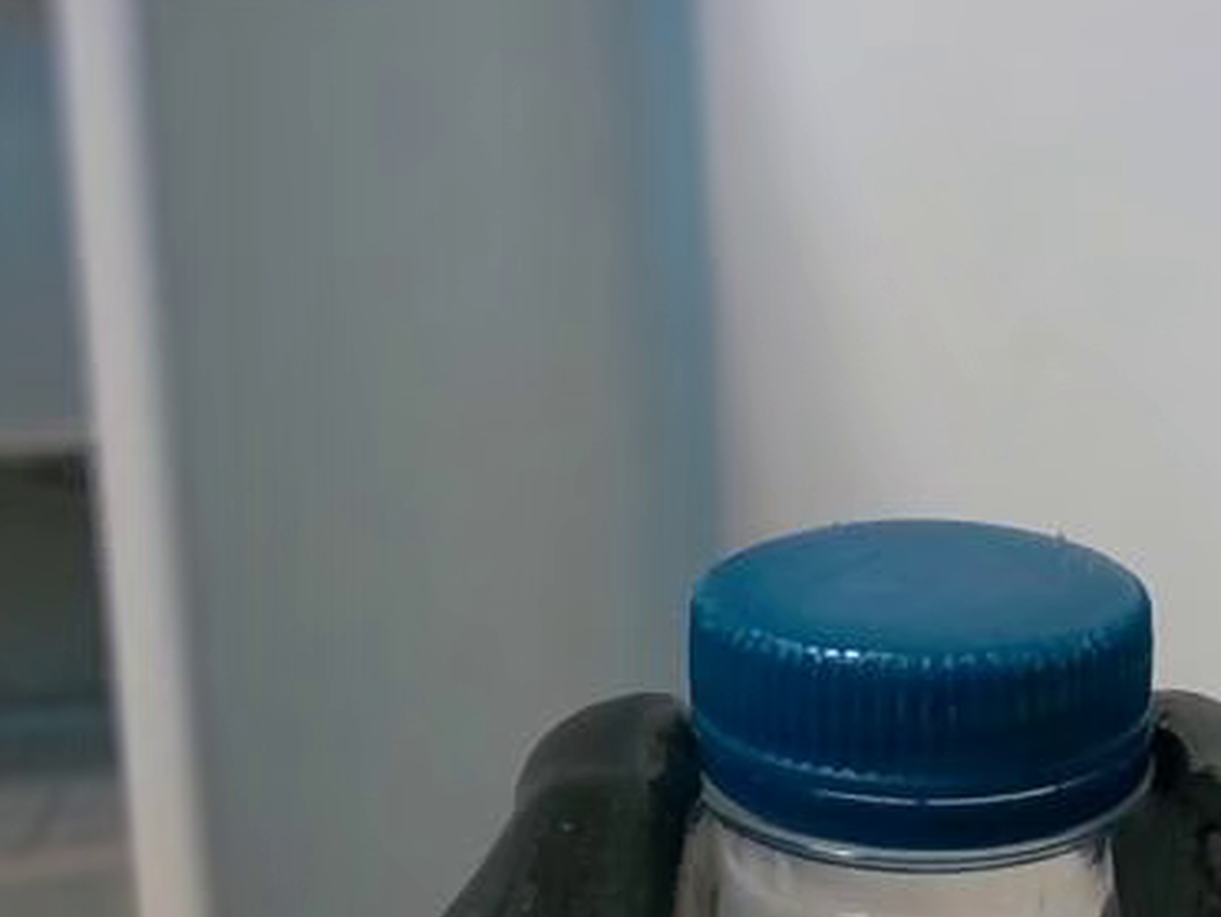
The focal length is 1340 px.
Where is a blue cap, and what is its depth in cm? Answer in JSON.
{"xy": [909, 684], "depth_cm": 7.4}
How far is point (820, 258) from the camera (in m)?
0.149
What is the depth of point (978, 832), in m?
0.076
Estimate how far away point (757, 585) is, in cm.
8.9
